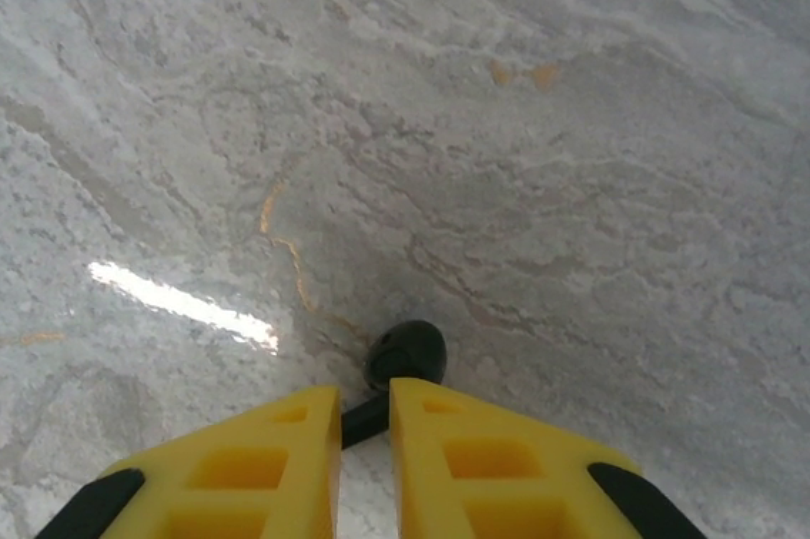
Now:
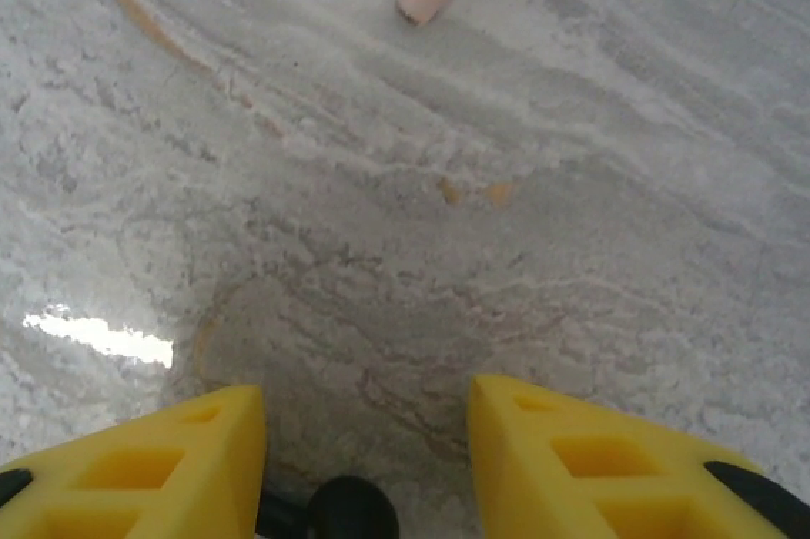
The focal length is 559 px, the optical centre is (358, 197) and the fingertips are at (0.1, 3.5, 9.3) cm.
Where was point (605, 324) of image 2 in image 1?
[639, 202]
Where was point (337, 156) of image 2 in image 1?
[397, 37]
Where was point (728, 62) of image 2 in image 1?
out of view
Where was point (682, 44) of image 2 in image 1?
out of view
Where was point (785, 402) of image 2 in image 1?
out of view
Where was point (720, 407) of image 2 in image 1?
[747, 287]
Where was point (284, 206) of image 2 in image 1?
[347, 82]
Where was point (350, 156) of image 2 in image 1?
[408, 37]
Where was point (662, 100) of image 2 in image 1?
out of view
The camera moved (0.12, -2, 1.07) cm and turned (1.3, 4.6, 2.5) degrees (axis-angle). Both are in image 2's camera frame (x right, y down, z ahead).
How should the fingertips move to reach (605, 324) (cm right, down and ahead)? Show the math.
Match in image 1: (639, 202)
Lens distortion: small
With the camera's turn undone = (639, 202) rotated by (-1.3, -4.6, -2.5) degrees = (585, 203)
Parallax in y = 203 - 324 = -121 px
Pixels from centre = 203 - 197 = 6 px
Depth = (focal length * move down - pixels from centre * move ahead) / parallax = (559 * (-2) - 6 * 1.07) / (-121) = (-1118 - 6.42) / (-121) = -1124.42 / (-121) = 9.3 cm
Right of the camera = (x - centre x) * depth / focal length = (605 - 358) * 9.3 / 559 = 4.1 cm
Down from the camera = (y - centre y) * depth / focal length = (324 - 197) * 9.3 / 559 = 2.1 cm
Offset = (right, down, depth) - fingertips = (4.1, 2.1, 9.3) - (0.1, 3.5, 9.3) = (4.0, -1.4, 0.0) cm
Between the fingers? maybe
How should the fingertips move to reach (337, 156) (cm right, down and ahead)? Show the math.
Match in image 1: (397, 37)
Lens distortion: small
With the camera's turn undone = (397, 37) rotated by (-1.3, -4.6, -2.5) degrees = (345, 50)
Parallax in y = 50 - 156 = -106 px
Pixels from centre = 50 - 197 = -147 px
Depth = (focal length * move down - pixels from centre * move ahead) / parallax = (559 * (-2) - (-147) * 1.07) / (-106) = (-1118 - (-157.29)) / (-106) = -960.71 / (-106) = 9.1 cm
Right of the camera = (x - centre x) * depth / focal length = (337 - 358) * 9.1 / 559 = -0.3 cm
Down from the camera = (y - centre y) * depth / focal length = (156 - 197) * 9.1 / 559 = -0.7 cm
Offset = (right, down, depth) - fingertips = (-0.3, -0.7, 9.1) - (0.1, 3.5, 9.3) = (-0.4, -4.2, -0.2) cm
Between the fingers? no
